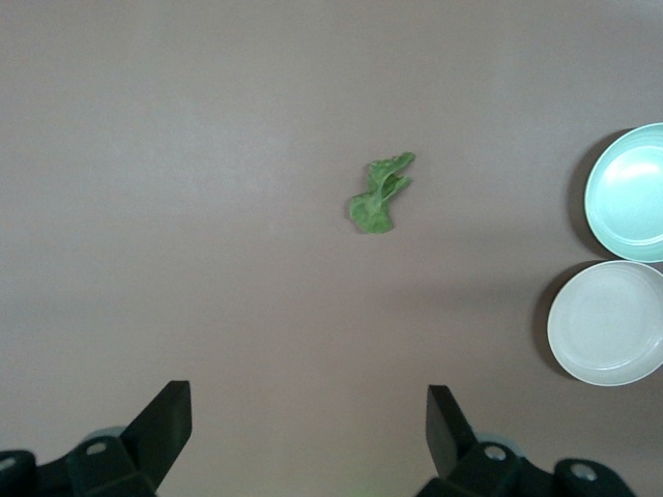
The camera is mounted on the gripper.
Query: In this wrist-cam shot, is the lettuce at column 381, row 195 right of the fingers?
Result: Yes
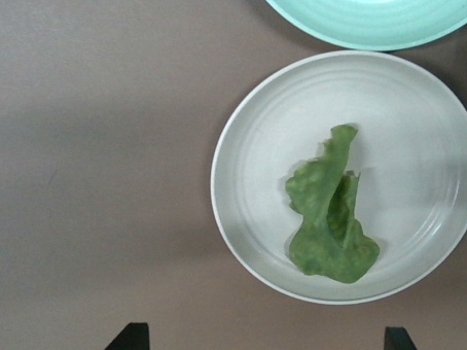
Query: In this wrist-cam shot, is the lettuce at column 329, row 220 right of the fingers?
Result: Yes
